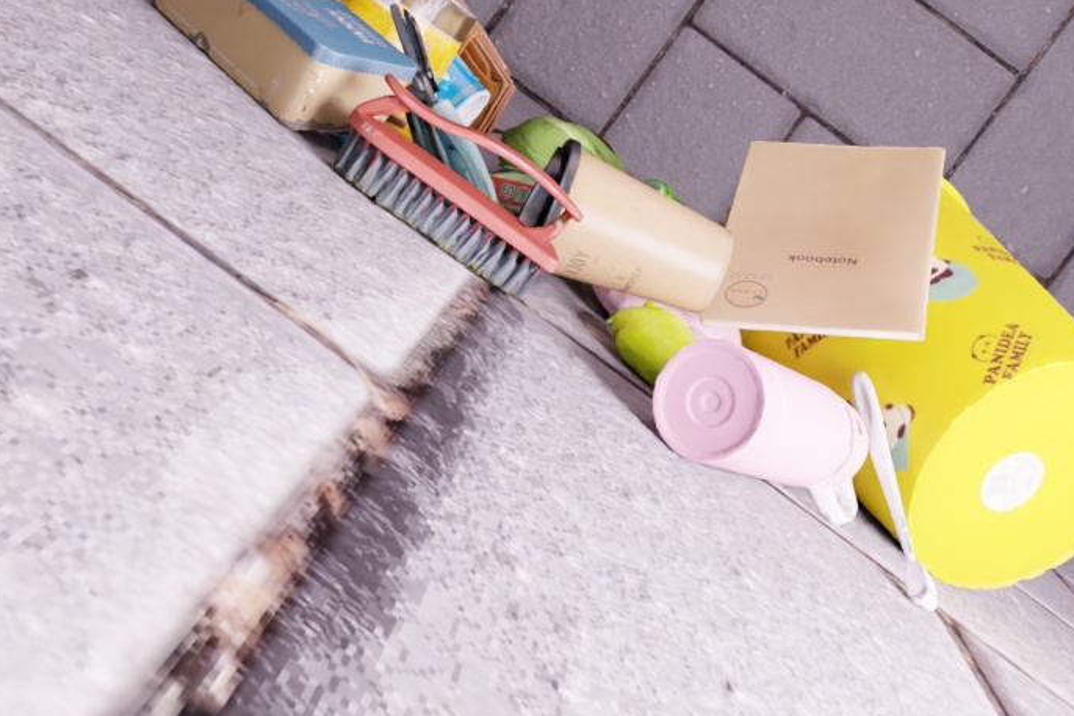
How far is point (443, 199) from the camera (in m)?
0.802
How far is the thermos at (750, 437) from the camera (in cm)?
82.3
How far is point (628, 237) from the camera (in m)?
0.901
